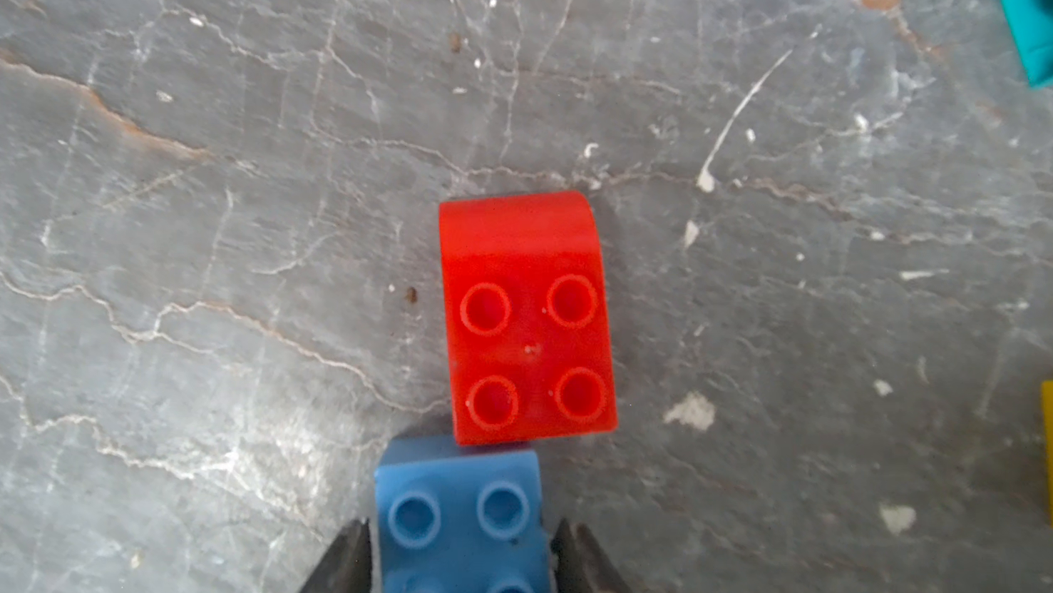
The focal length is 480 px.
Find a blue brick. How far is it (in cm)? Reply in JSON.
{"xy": [463, 589], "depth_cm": 8.2}
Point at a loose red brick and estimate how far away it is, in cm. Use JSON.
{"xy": [527, 324], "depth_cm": 9.0}
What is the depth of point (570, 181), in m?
0.112
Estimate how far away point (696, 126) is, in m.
0.113
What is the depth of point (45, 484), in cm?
10.9
